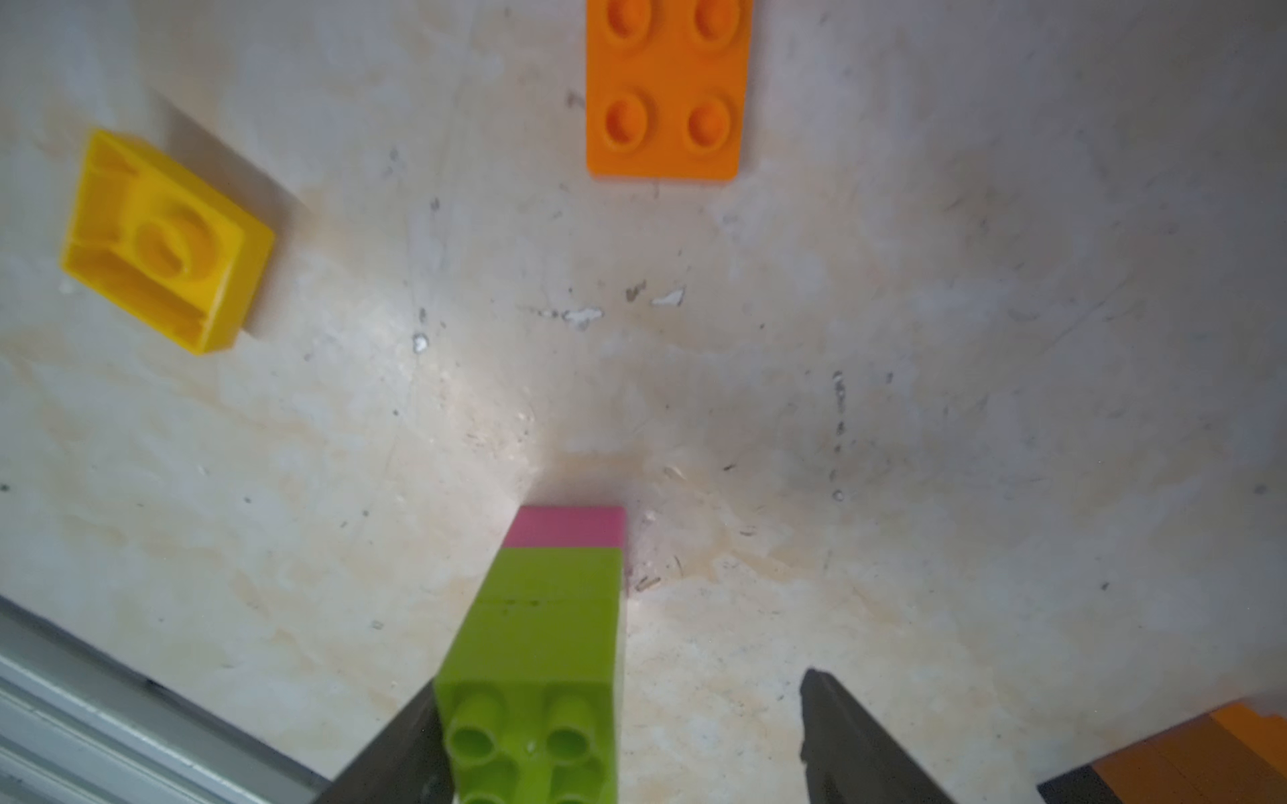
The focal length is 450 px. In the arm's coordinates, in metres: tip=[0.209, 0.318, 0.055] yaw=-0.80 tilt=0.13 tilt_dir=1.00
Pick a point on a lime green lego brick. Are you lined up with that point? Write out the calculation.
Lime green lego brick: pixel (533, 573)
Spot straight below the gripper: (641, 552)
Error right in the image ≈ -0.024 m
Error up in the image ≈ 0.016 m (measured in the arm's xy plane; from this camera angle, the point appears below the landing spot)
Image right, in the arm's axes = (cos(yaw), sin(yaw)) = (cos(-0.80), sin(-0.80)) = (0.697, -0.717)
Image up, in the arm's axes = (-sin(yaw), cos(yaw)) = (0.717, 0.697)
Move = error right × image right + error up × image up = -0.024 × (0.697, -0.717) + 0.016 × (0.717, 0.697) = (-0.005, 0.028) m
New position = tip + move = (0.209, 0.318) + (-0.005, 0.028) = (0.204, 0.346) m
Length of the move = √((-0.005)² + 0.028²) = 0.028 m
Lined up (within 0.02 m)? 0.028 ≥ 0.02, so no
